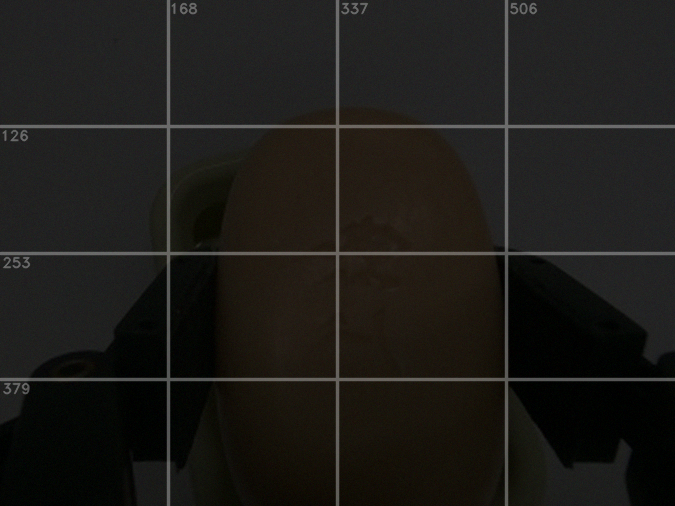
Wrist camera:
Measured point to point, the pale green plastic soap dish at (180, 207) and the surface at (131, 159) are 57 mm apart.
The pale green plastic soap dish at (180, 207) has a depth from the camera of 135 mm.
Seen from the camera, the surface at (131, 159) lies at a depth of 175 mm.
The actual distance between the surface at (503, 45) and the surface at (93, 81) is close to 178 mm.
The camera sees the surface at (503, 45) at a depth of 205 mm.
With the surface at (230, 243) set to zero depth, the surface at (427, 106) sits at 112 mm.
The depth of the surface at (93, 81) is 189 mm.
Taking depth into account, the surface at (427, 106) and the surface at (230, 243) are 138 mm apart.
